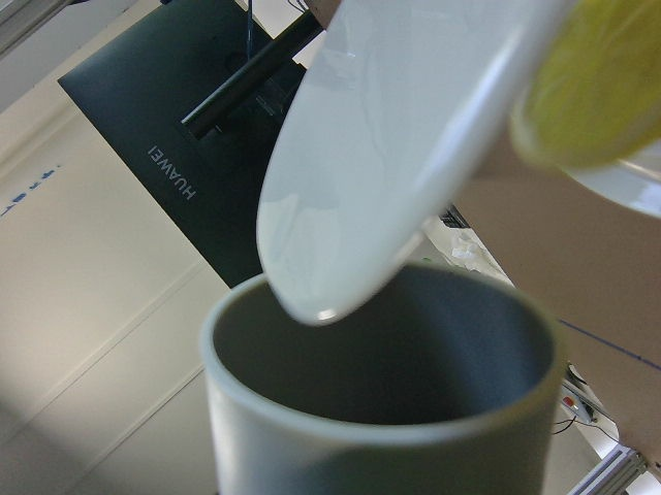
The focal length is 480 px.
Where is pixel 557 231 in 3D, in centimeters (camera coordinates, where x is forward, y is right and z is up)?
(53.5, 25.2, 1.6)

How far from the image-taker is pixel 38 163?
87.59 inches

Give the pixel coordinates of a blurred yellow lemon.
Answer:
[601,84]

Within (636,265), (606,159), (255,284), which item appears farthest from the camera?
(636,265)

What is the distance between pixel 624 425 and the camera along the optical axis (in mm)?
878

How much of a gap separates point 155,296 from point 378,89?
261.6 cm

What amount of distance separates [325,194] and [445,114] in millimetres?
32

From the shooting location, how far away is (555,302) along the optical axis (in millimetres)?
702

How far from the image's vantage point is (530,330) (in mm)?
125

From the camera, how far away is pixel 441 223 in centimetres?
122.9

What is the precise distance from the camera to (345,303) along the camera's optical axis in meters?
0.083

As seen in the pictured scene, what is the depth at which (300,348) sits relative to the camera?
0.134m

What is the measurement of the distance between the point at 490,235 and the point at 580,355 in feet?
0.887

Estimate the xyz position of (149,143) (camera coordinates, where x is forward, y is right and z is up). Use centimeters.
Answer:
(78.6, -30.0, 16.8)

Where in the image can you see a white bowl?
(413, 135)

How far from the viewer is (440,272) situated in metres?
0.137

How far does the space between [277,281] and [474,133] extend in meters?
0.049

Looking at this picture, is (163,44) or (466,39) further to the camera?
(163,44)

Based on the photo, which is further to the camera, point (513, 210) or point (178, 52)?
point (178, 52)
